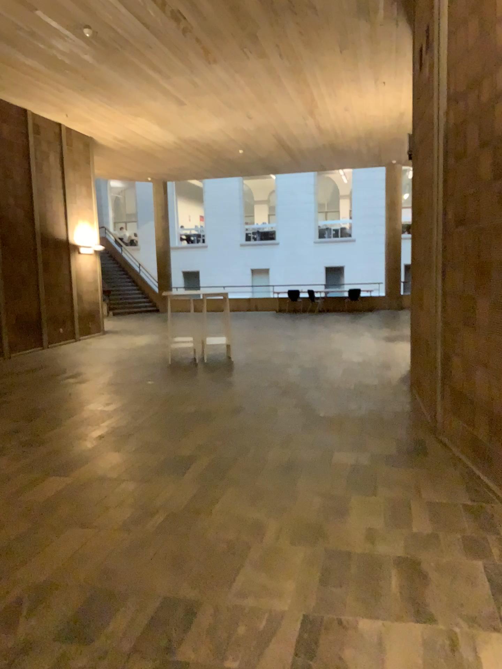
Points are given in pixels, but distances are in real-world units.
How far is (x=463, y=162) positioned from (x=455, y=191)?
0.23 meters

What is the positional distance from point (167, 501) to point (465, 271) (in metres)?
2.74

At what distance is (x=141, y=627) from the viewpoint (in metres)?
2.46

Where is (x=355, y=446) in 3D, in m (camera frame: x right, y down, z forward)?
(0.89, 0.98, 4.80)

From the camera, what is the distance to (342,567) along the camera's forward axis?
9.53ft

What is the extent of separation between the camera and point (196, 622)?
8.18 feet

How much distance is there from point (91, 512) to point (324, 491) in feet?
5.15

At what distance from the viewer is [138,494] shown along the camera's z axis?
391cm

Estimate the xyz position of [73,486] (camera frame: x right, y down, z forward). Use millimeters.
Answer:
(-1303, 1120, 4078)

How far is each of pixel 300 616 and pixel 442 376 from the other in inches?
111

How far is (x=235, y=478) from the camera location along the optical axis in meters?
4.15

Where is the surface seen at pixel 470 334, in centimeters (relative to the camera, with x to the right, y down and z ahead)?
(161, 1, 413)

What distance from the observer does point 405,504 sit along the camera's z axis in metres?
3.64

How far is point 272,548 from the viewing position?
311 cm

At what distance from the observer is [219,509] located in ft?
11.9

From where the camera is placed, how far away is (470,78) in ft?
12.7

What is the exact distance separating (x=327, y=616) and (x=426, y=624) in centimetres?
43
